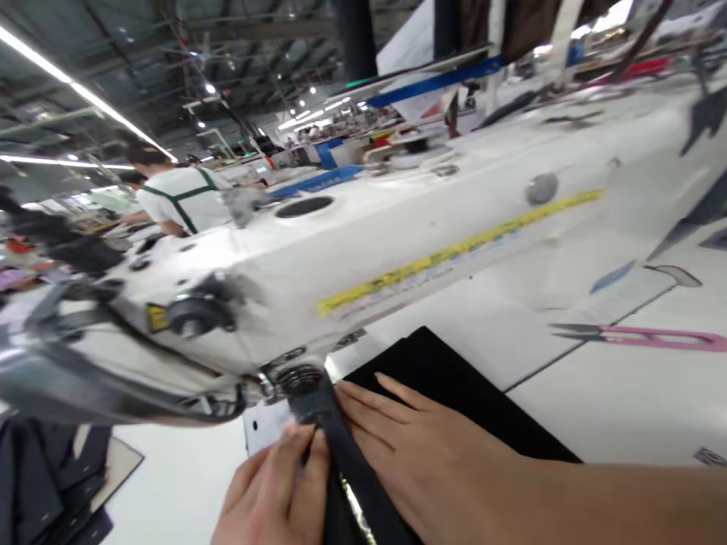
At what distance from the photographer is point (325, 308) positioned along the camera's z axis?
0.349 ft

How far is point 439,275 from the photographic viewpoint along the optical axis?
0.130 metres

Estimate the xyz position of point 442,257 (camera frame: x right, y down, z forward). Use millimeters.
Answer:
(39, -10, 122)

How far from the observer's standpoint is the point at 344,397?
21.0 cm

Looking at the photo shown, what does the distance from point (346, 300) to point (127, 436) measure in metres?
0.364

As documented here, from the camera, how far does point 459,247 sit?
12.3 cm

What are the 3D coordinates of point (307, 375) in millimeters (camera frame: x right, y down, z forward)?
(-32, 76, 129)

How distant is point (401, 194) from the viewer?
0.347ft

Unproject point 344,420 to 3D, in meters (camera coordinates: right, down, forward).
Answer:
(-0.016, 0.158, 0.189)

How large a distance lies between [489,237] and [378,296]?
0.070 m

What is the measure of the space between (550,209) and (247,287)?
0.524ft

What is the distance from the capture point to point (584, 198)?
144 millimetres

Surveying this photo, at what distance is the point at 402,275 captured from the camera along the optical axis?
4.58 inches

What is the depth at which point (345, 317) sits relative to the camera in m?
0.117

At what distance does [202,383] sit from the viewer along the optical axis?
0.334ft
